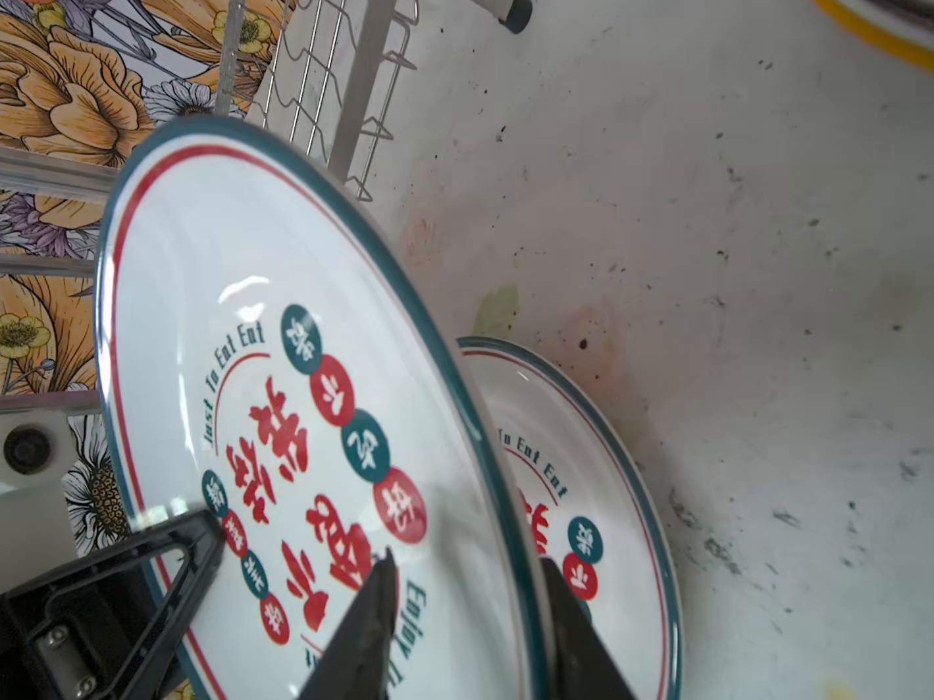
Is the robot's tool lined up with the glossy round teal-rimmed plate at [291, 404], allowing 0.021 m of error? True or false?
False
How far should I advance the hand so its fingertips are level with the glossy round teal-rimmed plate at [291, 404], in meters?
Around 0.045 m
